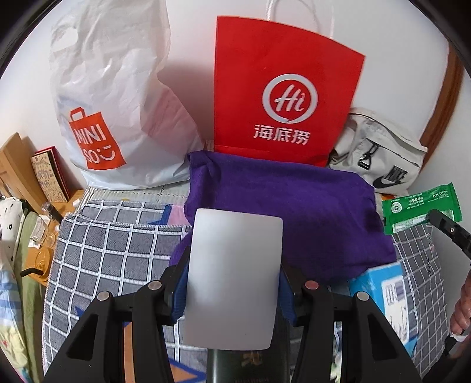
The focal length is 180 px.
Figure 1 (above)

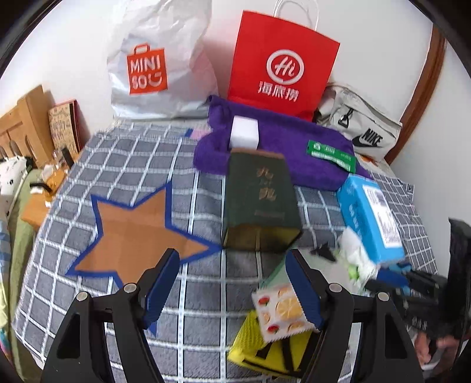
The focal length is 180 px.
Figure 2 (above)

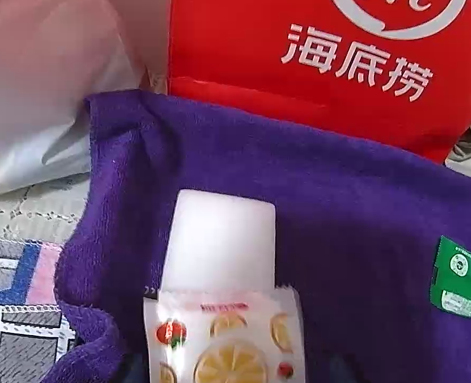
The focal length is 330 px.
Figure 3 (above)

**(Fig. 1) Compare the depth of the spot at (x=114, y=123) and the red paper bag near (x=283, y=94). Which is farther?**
the red paper bag near (x=283, y=94)

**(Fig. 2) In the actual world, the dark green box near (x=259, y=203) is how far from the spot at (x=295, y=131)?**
318 mm

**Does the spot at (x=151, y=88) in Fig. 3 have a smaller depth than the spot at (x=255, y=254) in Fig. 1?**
no

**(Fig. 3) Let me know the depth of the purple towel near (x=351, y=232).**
204 mm

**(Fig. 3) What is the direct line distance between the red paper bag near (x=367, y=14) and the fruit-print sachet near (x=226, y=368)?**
189 mm

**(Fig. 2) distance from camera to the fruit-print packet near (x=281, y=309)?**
146 mm

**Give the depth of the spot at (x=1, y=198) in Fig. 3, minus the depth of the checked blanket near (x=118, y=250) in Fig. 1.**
-50 mm

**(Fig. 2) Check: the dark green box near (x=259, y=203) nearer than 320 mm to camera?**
yes

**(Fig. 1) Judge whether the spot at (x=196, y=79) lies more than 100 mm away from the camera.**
yes

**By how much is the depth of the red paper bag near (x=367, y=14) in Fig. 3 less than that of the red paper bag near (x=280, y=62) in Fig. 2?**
138 mm

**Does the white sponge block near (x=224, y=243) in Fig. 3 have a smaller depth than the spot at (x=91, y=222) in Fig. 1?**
yes

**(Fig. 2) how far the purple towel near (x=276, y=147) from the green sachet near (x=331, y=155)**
136 mm

